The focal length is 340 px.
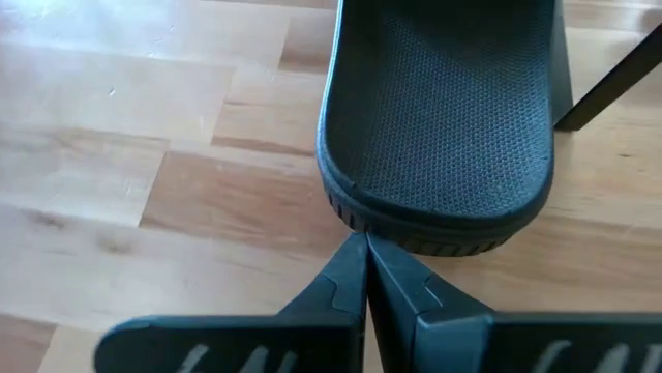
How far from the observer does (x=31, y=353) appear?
134 mm

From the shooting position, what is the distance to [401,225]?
112 millimetres

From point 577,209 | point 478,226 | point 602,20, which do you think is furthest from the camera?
point 602,20

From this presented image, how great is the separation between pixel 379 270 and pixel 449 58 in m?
0.10

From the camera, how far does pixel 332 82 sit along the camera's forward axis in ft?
0.42

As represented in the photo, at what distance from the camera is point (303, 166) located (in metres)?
0.15

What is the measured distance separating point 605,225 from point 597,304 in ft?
0.11

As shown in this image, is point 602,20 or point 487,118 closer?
point 487,118

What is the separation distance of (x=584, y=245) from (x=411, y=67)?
0.10 metres

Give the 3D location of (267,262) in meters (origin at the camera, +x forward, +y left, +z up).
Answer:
(0.141, 0.029, -0.031)

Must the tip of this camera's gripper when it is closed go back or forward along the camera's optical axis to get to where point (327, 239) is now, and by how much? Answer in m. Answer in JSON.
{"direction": "forward", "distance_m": 0.033}

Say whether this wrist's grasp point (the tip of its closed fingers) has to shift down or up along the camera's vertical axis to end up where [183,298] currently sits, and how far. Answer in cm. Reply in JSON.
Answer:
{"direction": "down", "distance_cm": 2.7}

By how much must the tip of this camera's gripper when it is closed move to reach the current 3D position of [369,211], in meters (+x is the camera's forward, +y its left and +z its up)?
(0.005, -0.001, 0.010)

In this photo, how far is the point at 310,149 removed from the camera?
0.16m

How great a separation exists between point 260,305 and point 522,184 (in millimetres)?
107

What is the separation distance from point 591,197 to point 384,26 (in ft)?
0.37

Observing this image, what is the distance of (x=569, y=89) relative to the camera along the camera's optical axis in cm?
15.5

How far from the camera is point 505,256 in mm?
135

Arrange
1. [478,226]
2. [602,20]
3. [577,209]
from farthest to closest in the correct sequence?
[602,20], [577,209], [478,226]

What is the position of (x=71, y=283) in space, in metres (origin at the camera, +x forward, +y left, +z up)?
(0.143, 0.114, -0.041)

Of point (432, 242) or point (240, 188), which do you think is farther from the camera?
point (240, 188)

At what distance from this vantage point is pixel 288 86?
0.17 metres

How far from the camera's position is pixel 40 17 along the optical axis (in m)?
0.20

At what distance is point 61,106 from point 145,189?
0.07 meters

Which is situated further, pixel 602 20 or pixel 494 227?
pixel 602 20

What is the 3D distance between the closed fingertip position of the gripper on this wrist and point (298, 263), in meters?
0.04

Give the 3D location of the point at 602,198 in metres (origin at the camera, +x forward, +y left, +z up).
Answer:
(0.140, -0.113, -0.004)
